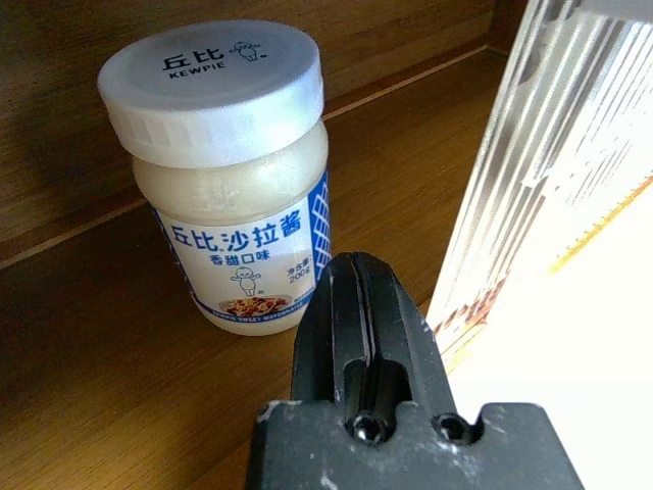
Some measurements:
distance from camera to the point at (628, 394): 12 cm.
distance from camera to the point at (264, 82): 10 cm.
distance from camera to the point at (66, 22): 15 cm.
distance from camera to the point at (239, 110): 9 cm.
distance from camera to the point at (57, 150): 18 cm.
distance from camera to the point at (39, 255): 19 cm.
